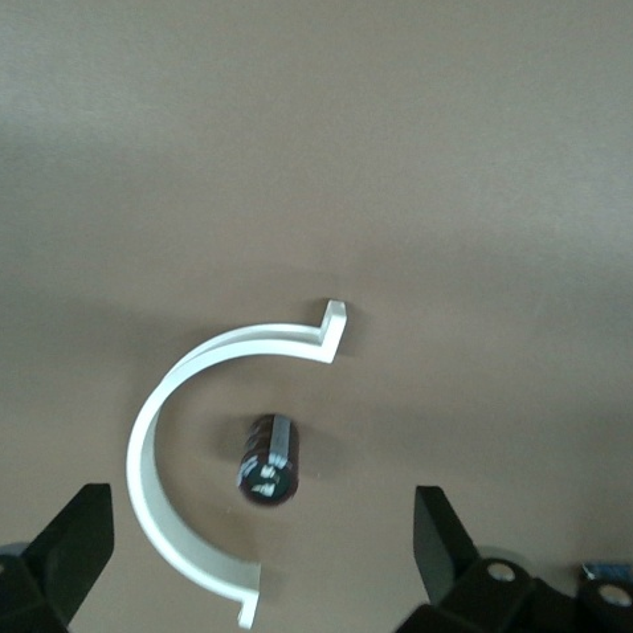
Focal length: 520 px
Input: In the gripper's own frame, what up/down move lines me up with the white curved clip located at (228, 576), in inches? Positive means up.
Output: -4
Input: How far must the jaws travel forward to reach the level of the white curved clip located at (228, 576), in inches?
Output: 5
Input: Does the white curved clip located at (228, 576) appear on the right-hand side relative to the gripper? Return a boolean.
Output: False
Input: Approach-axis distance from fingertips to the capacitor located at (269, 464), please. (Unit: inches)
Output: 3
